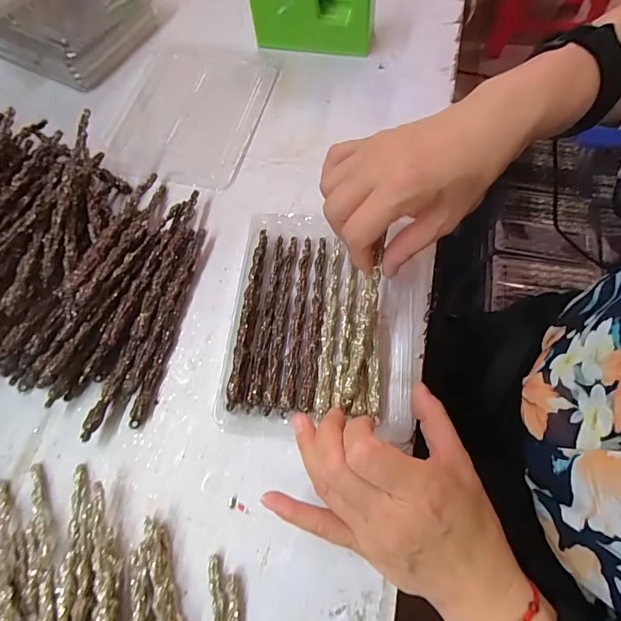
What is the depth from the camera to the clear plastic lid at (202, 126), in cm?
42.5
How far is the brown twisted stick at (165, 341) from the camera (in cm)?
33.0
